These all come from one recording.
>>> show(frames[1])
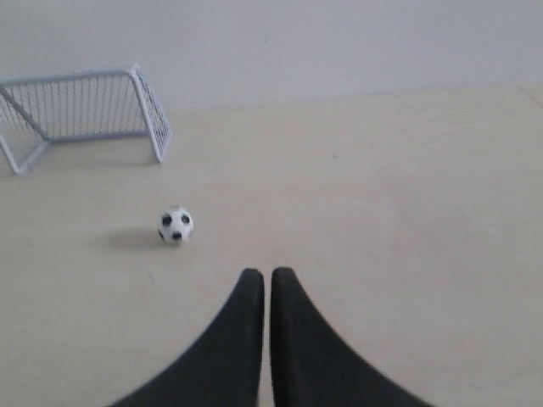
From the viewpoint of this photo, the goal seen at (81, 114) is 651 millimeters away.
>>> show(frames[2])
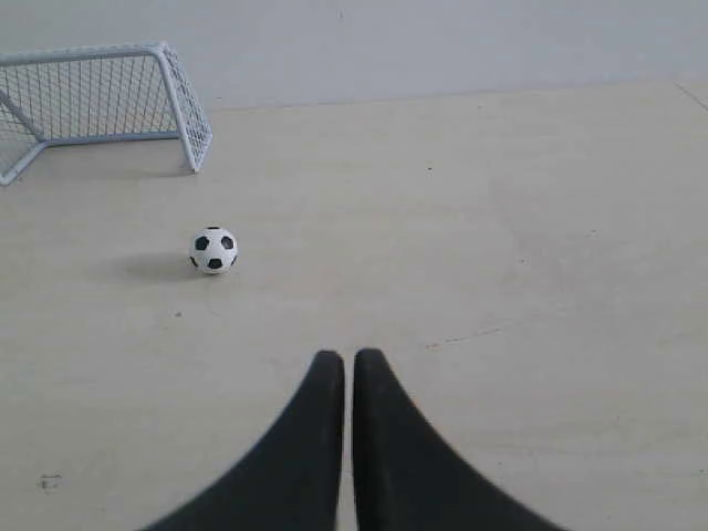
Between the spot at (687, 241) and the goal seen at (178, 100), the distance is 447 millimeters.
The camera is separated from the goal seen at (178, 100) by 514 millimeters.
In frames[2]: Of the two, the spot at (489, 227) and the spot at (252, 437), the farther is the spot at (489, 227).
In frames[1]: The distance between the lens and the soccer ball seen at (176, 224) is 415 millimeters.
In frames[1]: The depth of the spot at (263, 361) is 107 millimeters.
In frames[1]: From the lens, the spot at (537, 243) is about 390 millimeters away.
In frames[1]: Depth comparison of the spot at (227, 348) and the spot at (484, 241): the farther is the spot at (484, 241).
